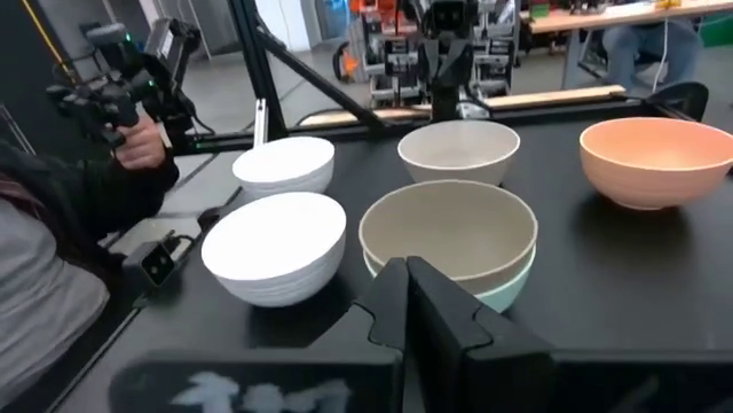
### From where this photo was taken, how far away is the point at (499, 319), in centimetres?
It's 6.8 cm away.

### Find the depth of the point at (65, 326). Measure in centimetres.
Its depth is about 44.3 cm.

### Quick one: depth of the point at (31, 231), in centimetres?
The point at (31, 231) sits about 44.8 cm away.

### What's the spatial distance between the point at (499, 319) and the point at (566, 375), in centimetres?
Around 3.3 cm.

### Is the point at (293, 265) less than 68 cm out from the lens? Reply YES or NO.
YES.

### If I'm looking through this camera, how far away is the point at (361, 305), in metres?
I'd estimate 0.073 m.

